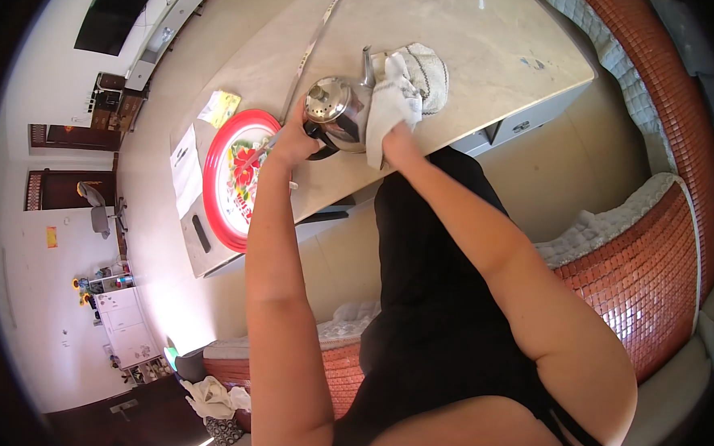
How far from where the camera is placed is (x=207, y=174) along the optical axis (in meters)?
0.689

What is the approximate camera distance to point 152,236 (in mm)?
2025

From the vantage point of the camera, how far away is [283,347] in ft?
0.802

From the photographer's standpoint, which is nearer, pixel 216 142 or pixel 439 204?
pixel 439 204

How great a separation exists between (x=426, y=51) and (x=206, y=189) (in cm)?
73.1

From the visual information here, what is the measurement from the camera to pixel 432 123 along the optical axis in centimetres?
44.1

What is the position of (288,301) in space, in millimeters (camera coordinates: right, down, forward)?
(-83, 95, 282)

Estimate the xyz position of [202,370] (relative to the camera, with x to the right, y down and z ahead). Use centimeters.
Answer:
(-87.2, 83.0, 100.4)

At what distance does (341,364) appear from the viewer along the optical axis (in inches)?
25.22

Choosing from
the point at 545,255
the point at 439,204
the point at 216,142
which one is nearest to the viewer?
the point at 439,204

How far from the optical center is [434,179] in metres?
0.359

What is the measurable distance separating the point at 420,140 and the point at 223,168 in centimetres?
58.6

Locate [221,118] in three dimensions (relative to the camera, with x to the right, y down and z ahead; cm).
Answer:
(-41.6, -31.4, 62.6)

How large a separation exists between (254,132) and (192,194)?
401mm

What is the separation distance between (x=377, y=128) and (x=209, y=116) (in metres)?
0.567

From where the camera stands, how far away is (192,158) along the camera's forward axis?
2.540 feet

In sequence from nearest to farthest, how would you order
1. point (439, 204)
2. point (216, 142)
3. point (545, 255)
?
point (439, 204) < point (545, 255) < point (216, 142)

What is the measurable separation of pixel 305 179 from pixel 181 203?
2.078 ft

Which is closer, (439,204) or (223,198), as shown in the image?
(439,204)

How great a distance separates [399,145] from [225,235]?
1.888 feet

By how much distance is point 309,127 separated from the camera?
393 millimetres

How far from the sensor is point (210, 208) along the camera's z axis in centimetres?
69.2
